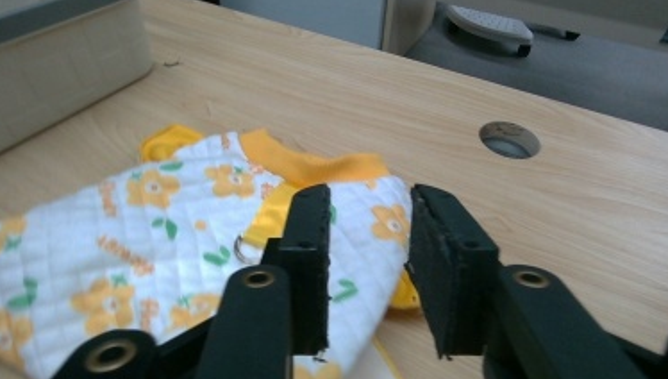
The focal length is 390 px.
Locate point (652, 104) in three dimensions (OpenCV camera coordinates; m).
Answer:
(1.127, -0.300, 1.355)

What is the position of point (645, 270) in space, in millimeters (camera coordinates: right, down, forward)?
(191, 50, 234)

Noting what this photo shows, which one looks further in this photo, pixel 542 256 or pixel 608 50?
pixel 608 50

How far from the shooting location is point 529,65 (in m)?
1.52

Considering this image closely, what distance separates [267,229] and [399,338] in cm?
9.4

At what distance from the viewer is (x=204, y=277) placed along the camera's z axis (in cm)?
20.3

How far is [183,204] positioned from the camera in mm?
227

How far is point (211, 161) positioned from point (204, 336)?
19.7 cm

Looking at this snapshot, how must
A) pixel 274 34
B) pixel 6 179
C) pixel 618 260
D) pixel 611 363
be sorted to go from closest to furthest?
1. pixel 611 363
2. pixel 618 260
3. pixel 6 179
4. pixel 274 34

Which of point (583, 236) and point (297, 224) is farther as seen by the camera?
point (583, 236)

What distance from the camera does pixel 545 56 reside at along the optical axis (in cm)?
157.4

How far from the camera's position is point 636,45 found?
106.2 cm

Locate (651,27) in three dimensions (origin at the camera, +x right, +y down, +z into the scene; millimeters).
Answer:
(843, -430, 1023)

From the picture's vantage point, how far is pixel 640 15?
101.6 centimetres

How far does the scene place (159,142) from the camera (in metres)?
0.29

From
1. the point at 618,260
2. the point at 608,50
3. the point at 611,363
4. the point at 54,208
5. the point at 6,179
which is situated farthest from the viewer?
the point at 608,50

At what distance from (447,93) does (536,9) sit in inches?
38.59

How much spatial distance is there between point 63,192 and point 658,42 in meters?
1.37

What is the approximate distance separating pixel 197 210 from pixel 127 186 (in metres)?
0.04

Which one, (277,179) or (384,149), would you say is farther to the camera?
(384,149)

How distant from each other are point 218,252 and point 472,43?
1.69 metres

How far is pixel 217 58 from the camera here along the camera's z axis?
40.4 centimetres

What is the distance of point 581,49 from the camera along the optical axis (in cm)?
163.3
